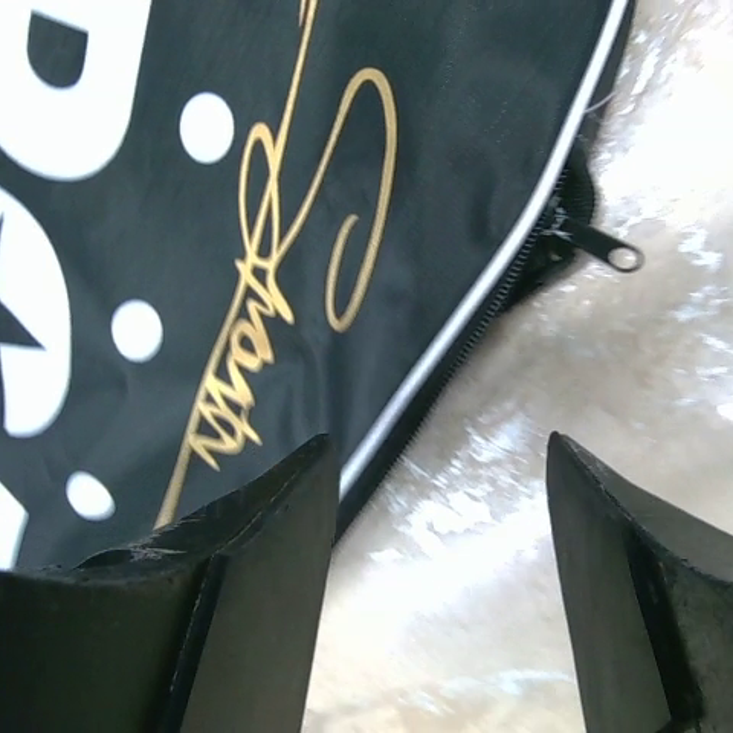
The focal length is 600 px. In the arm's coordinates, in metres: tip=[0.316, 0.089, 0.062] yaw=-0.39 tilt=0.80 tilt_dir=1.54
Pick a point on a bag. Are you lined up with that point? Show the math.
Bag: at (242, 222)
Where the gripper would land if lowered vertically: (495, 408)
Error right in the picture ≈ -0.078 m
Error up in the picture ≈ 0.061 m
Picture right, in the arm's axes = (cos(yaw), sin(yaw)) = (cos(-0.39), sin(-0.39)) = (0.925, -0.380)
Picture up, in the arm's axes = (-sin(yaw), cos(yaw)) = (0.380, 0.925)
Move = error right × picture right + error up × picture up = -0.078 × (0.925, -0.380) + 0.061 × (0.380, 0.925) = (-0.049, 0.086) m
New position = tip + move = (0.316, 0.089) + (-0.049, 0.086) = (0.267, 0.175) m
Length of the move = √((-0.049)² + 0.086²) = 0.099 m
Lined up (within 0.02 m)? 0.099 ≥ 0.02, so no
